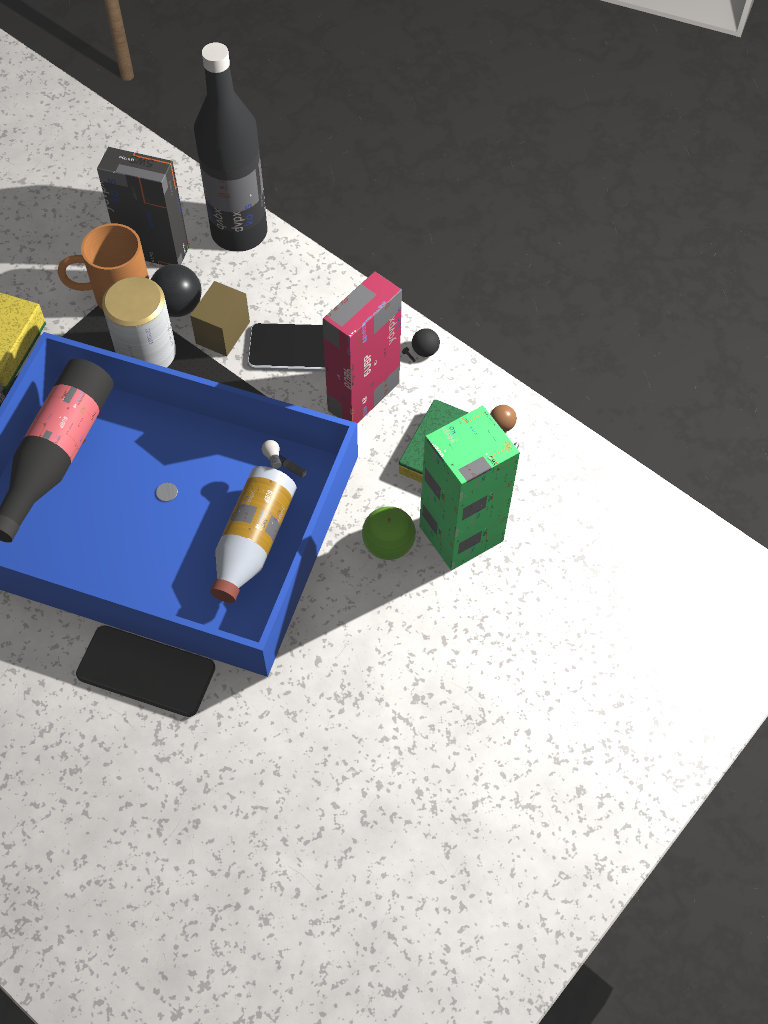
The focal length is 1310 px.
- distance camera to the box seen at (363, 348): 1.48 m
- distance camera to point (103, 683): 1.43 m
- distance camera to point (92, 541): 1.52 m
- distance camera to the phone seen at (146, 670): 1.44 m
